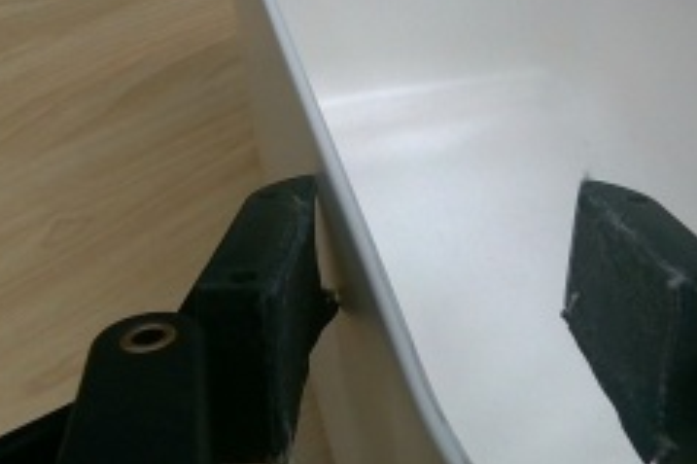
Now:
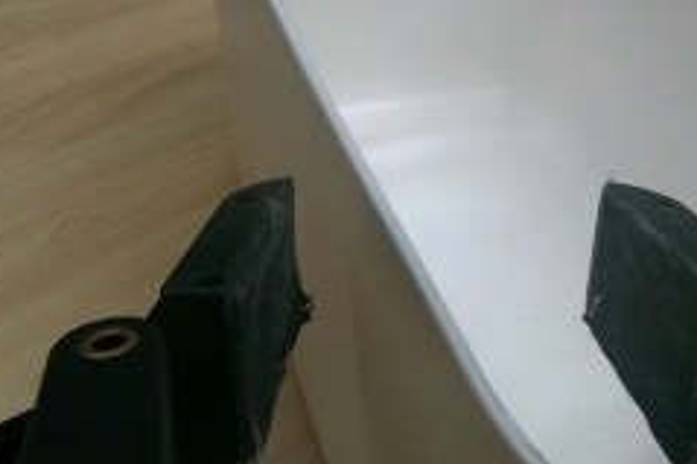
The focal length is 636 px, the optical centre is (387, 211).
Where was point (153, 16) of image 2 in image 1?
[148, 10]
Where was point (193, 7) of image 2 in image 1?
out of view
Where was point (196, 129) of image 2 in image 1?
[191, 123]
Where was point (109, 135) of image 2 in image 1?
[103, 134]
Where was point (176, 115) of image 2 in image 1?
[171, 110]
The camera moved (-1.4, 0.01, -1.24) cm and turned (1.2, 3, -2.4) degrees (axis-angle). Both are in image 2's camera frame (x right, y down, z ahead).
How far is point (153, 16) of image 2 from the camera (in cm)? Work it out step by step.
Match in image 1: (148, 10)
Lens distortion: small
With the camera's turn undone = (148, 10) rotated by (-1.2, -3, 2.4) degrees = (120, 10)
Disparity in x = 120 - 153 = -33 px
Pixels from centre = 120 - 387 = -267 px
Depth = (focal length · move right - pixels from centre · move ahead) / disparity = (636 · (-1.4) - (-267) · (-1.24)) / (-33) = (-890.4 - 331.08) / (-33) = -1221.48 / (-33) = 37.0 cm
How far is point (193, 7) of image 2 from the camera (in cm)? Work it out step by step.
Match in image 1: out of view, so can't triangulate
Depth ≈ 37.6 cm
